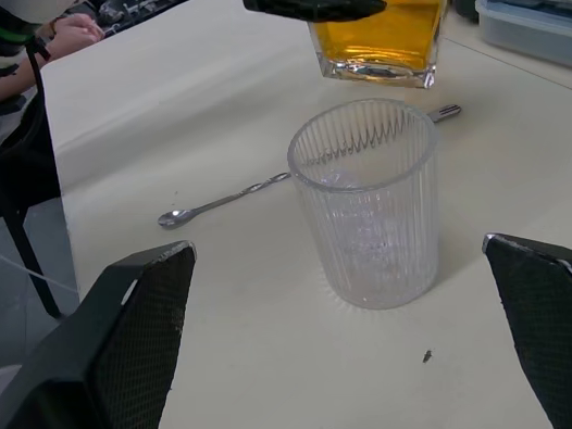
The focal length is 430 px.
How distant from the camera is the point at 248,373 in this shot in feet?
0.751

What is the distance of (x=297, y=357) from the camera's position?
22.8cm

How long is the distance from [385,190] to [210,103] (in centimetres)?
31.3

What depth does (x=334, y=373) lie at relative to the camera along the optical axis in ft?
0.714

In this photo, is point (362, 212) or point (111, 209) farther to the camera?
point (111, 209)

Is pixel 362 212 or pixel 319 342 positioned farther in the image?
pixel 319 342

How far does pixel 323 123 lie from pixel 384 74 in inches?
4.69

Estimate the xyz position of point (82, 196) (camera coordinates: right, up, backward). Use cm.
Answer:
(-18.0, 1.6, -38.3)

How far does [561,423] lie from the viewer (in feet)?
0.242

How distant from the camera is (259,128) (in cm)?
38.9

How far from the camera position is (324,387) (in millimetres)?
214

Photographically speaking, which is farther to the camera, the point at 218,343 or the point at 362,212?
the point at 218,343

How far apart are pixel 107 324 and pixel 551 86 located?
37.4cm

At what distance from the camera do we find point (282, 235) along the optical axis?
0.293 meters

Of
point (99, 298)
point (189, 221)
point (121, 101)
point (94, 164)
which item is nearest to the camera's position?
point (99, 298)

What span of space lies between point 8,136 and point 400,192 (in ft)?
3.555

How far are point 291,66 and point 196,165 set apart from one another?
0.530ft

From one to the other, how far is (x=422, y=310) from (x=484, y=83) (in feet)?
0.737

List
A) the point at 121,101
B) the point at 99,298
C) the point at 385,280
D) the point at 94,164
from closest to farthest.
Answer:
the point at 99,298, the point at 385,280, the point at 94,164, the point at 121,101

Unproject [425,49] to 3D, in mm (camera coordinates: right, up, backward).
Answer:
(95, 112, -287)

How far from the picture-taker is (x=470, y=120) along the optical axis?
32.7 cm

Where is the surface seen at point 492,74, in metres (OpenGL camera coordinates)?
(0.177, 0.120, -0.359)

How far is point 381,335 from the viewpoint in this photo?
22.6cm
